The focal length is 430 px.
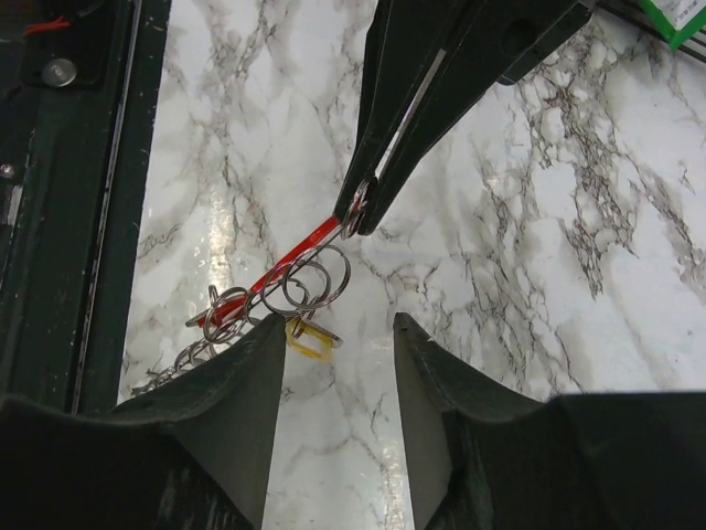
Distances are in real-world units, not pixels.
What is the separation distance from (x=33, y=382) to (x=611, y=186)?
1.649ft

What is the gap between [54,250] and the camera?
1.145ft

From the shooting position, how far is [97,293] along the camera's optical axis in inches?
13.53

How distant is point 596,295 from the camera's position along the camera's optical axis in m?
0.358

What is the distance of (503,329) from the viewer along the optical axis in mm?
346

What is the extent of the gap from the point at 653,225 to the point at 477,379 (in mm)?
378

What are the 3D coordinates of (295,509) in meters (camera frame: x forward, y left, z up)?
(0.302, 0.043, -0.170)

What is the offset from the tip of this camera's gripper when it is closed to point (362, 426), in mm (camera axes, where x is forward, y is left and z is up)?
(171, -11, -98)

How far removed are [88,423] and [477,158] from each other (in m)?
0.390

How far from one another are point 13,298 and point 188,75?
241 millimetres

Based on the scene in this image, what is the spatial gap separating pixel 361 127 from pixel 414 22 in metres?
0.051

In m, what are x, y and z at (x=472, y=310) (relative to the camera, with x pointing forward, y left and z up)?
(0.349, -0.094, -0.035)

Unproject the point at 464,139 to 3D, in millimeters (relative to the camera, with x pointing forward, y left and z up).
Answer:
(395, -100, 116)

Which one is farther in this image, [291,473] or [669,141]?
[669,141]

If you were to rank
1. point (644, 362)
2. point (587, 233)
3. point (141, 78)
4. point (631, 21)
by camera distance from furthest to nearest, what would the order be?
point (631, 21), point (141, 78), point (587, 233), point (644, 362)

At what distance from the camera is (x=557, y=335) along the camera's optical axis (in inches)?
13.64

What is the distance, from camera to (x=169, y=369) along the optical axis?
32.4cm

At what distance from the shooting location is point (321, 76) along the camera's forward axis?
0.408 m

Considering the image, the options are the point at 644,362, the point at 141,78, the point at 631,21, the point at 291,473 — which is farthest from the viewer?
the point at 631,21

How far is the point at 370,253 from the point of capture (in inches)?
14.14

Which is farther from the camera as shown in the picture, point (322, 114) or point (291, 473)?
point (322, 114)

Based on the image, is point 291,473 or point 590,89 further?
point 590,89

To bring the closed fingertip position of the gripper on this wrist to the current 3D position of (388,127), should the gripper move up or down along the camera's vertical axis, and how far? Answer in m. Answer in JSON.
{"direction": "up", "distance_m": 0.063}

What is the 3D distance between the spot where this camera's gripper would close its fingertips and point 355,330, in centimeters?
19.4

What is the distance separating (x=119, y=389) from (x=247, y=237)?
0.489ft

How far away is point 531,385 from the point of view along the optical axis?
0.334 m

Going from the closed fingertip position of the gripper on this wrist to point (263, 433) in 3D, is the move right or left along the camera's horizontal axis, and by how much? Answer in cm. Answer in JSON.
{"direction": "left", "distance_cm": 1.8}
